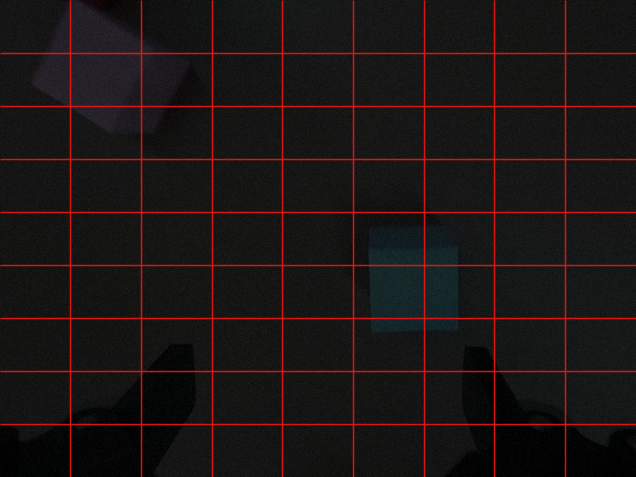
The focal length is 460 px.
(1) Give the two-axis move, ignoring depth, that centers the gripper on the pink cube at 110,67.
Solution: Left: 14.9 cm; up: 13.5 cm.
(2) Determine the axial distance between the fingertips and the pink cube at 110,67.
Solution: 13.9 cm.
